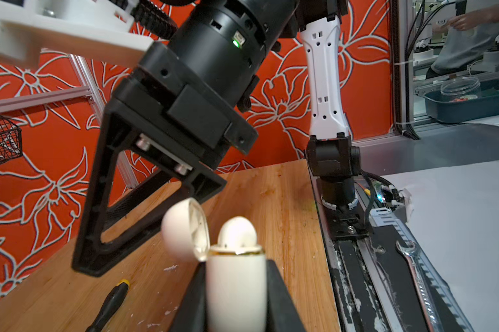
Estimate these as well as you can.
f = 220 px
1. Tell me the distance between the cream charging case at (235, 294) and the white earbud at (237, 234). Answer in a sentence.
The distance from the cream charging case to the white earbud is 1.7 centimeters.
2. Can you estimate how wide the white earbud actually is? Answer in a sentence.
The physical width of the white earbud comes out to 1.4 centimeters.
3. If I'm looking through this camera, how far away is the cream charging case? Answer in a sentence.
The distance between the camera and the cream charging case comes out to 6.8 centimeters.
